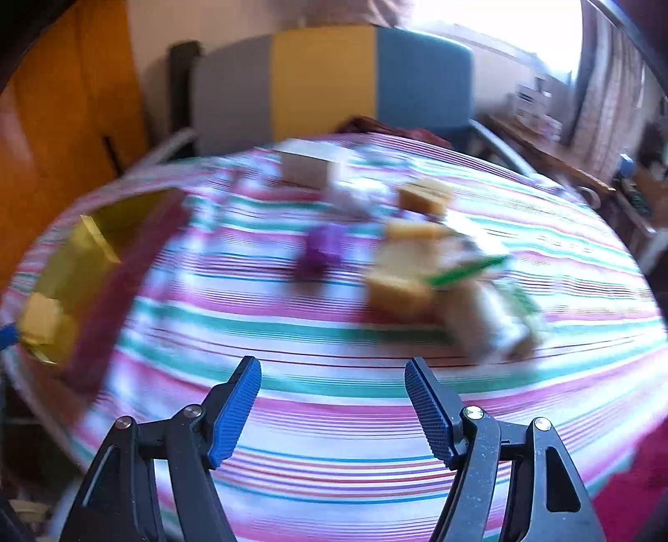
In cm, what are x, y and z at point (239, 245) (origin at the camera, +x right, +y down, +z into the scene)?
(-10.0, -5.0, 26.3)

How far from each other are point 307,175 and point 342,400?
28.8cm

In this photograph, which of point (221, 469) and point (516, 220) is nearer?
point (221, 469)

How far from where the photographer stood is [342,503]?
0.396ft

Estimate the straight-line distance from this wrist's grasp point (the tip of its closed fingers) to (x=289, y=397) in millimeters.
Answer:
62

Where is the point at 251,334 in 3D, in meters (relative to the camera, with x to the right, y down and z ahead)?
(-0.066, 0.035, 0.199)

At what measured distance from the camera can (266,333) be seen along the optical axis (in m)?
0.200

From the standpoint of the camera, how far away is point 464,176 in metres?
0.378

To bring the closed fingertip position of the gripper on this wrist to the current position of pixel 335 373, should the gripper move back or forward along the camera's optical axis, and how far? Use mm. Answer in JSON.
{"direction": "forward", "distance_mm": 51}

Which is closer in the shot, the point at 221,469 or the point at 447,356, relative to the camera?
the point at 221,469

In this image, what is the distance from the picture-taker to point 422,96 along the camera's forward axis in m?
0.674

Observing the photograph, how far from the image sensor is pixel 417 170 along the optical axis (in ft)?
1.238

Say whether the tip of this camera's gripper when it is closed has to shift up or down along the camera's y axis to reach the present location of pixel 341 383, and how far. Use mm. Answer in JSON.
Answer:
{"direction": "down", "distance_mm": 29}

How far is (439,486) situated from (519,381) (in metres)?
0.110

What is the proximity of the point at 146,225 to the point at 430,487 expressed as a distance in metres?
0.347

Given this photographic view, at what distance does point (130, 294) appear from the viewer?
20.7cm

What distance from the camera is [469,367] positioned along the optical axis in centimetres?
17.8

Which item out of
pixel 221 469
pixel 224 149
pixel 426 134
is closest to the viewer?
pixel 221 469

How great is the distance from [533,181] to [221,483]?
0.756 m

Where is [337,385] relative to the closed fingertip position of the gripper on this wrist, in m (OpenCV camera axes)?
(0.003, 0.030, 0.045)

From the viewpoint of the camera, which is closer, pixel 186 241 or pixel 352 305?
pixel 352 305

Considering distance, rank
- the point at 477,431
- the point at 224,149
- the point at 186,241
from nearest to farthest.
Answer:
the point at 477,431 < the point at 186,241 < the point at 224,149

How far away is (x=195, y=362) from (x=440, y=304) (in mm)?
200

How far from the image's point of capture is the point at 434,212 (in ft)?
0.854

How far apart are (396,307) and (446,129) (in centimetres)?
90.0

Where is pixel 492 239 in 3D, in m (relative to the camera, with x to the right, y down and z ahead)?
(0.202, -0.065, 0.273)

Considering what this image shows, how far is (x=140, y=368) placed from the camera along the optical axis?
17.3 cm
